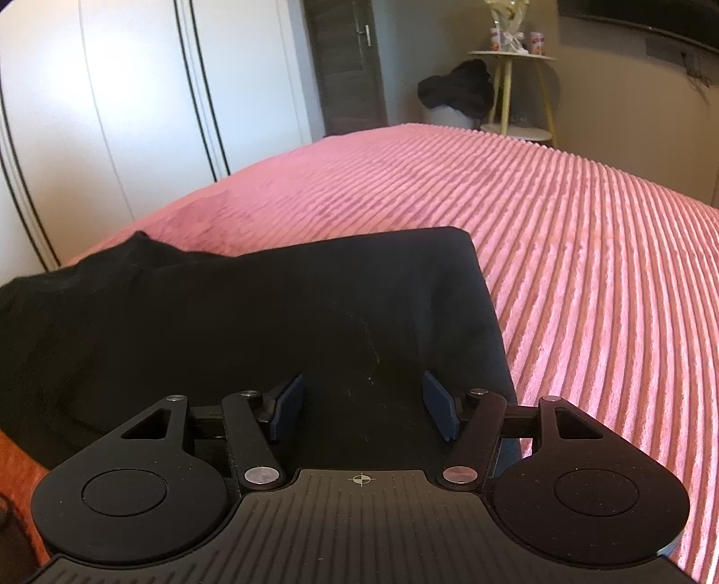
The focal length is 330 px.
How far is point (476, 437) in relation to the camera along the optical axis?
71mm

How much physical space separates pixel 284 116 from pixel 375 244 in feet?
4.80

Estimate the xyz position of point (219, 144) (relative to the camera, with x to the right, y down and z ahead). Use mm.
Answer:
(-621, -672, 1229)

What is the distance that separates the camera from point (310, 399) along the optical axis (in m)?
0.14

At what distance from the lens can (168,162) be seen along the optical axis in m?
1.12

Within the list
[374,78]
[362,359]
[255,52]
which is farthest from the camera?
[374,78]

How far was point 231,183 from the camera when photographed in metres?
0.46

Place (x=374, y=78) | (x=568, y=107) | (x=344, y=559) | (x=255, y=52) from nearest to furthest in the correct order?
1. (x=344, y=559)
2. (x=255, y=52)
3. (x=568, y=107)
4. (x=374, y=78)

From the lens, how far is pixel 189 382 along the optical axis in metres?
0.15

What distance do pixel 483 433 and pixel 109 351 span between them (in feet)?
0.68

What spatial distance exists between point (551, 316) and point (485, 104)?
1836 mm

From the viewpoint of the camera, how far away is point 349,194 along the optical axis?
34.8 centimetres

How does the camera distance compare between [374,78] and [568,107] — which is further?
[374,78]

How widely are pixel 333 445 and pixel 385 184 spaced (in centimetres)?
30.1

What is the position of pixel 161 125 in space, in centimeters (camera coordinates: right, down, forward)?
(-80.1, -70.1, 101.8)

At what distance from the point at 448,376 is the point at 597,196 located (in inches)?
12.22

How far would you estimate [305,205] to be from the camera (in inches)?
13.44

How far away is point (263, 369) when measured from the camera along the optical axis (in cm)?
14.9

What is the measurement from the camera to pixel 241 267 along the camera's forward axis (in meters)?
0.20

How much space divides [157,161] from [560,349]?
4.721ft

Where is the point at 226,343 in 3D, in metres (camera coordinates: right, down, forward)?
(-0.071, 0.021, 0.163)

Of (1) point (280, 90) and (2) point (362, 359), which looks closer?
(2) point (362, 359)

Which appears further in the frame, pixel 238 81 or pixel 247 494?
pixel 238 81
